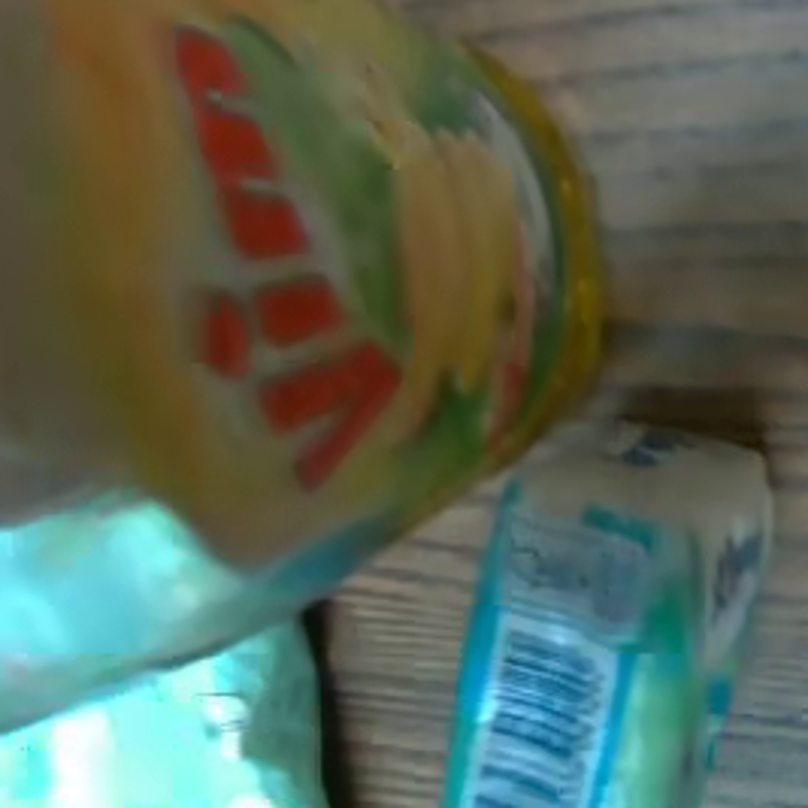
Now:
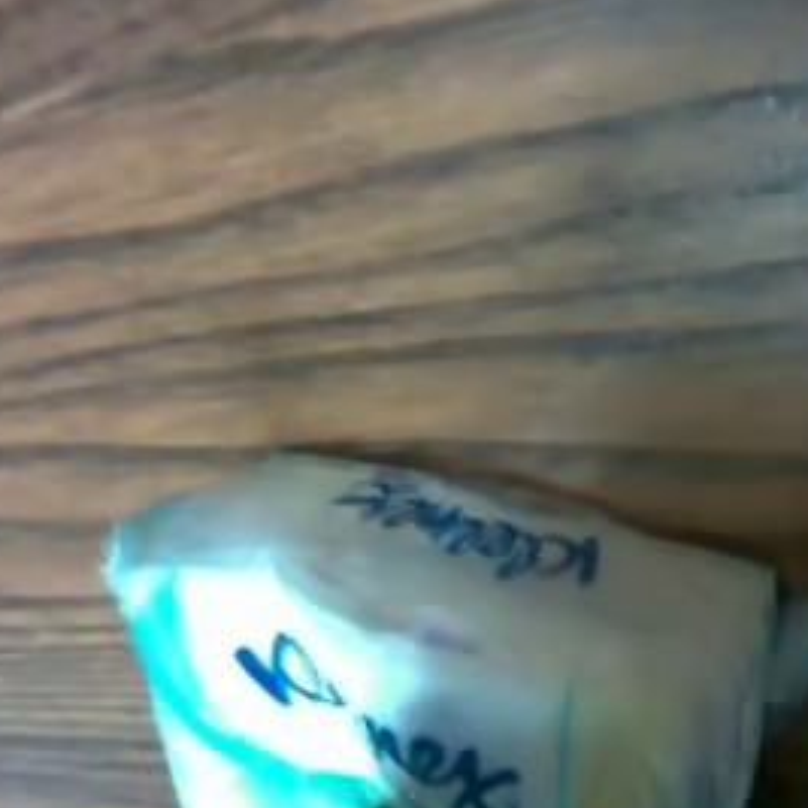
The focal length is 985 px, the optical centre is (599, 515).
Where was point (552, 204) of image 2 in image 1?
out of view
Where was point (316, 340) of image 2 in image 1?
out of view
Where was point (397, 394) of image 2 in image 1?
out of view
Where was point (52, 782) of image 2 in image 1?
hidden
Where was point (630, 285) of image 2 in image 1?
out of view
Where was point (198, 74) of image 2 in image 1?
out of view
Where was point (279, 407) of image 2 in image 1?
out of view
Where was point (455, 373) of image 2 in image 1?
out of view
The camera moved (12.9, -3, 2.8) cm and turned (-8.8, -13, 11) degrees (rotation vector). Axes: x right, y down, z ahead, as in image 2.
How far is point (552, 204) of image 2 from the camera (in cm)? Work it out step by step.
Same point in image 1: out of view, so can't triangulate
Depth ≈ 7.7 cm
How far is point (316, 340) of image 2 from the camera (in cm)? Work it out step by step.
Same point in image 1: out of view, so can't triangulate
Depth ≈ 9.1 cm
